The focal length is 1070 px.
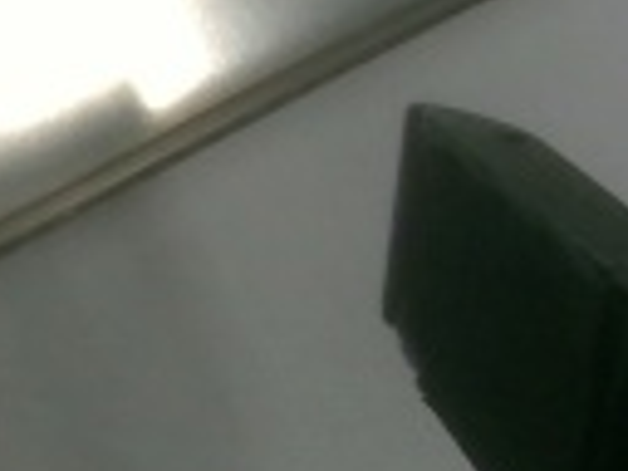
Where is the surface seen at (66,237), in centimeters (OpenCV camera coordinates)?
(-3.0, 0.1, 12.9)

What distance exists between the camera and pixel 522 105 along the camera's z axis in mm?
162

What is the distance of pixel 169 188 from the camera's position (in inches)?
5.32

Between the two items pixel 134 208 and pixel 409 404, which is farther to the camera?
pixel 409 404

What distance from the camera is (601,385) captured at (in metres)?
0.08

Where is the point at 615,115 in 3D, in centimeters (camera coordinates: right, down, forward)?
(4.2, -1.8, 17.1)

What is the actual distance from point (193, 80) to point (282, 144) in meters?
0.01

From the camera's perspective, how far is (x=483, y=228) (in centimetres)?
8.9

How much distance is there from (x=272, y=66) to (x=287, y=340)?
0.04 m

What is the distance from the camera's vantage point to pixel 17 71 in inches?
4.83

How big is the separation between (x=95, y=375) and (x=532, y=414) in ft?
0.21

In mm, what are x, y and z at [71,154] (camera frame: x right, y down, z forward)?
(-29, -10, 128)

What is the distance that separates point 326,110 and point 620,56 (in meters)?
0.05

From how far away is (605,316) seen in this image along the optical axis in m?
0.08

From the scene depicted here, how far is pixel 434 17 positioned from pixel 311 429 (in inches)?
2.27

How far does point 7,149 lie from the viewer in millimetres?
123

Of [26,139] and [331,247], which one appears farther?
[331,247]

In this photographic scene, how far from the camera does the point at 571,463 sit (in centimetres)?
7.8

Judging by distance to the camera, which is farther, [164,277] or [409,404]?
[409,404]

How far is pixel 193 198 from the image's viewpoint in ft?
0.45
